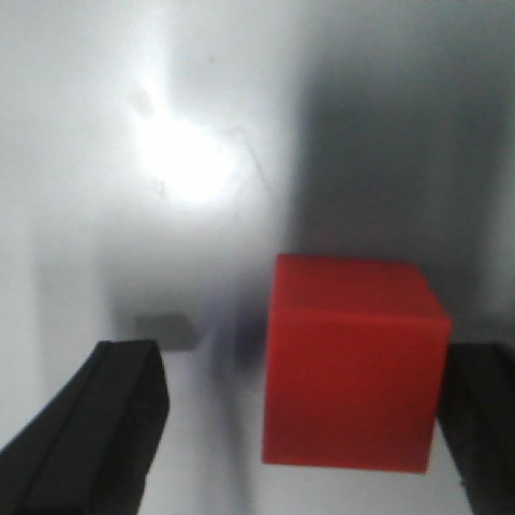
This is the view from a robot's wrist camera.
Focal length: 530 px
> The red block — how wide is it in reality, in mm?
about 34 mm
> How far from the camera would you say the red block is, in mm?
about 103 mm
